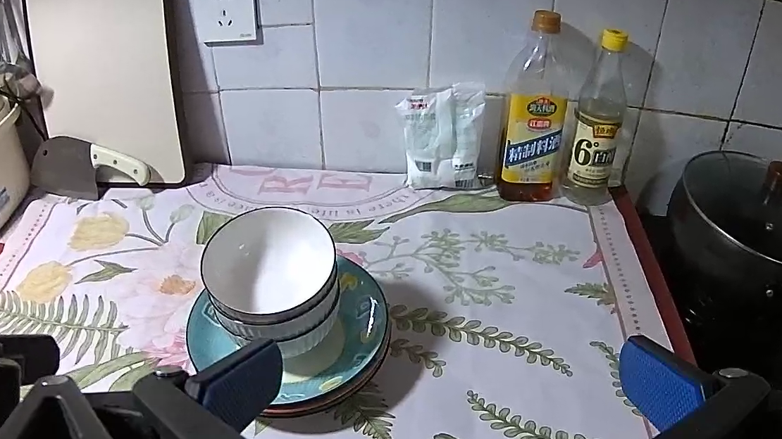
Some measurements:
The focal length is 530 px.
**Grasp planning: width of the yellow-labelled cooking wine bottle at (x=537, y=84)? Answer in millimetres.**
74

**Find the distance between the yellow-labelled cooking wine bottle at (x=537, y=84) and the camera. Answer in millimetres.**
622

